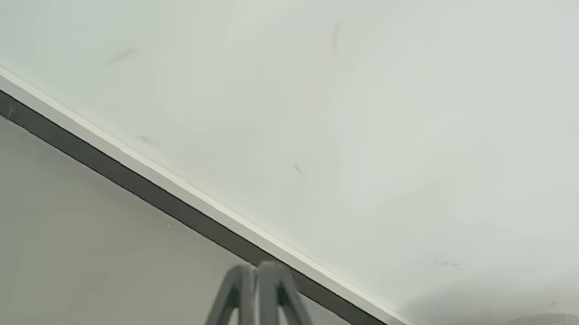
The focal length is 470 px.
How far is the spot at column 60, row 52 from where the picture was taken?
Answer:
63.7 cm
For the log: distance between the spot at column 347, row 203 and the spot at column 432, row 47?
Answer:
24.5 cm
How far does the spot at column 205, row 77 lie from the point of view of this shot?
Answer:
64.2 cm
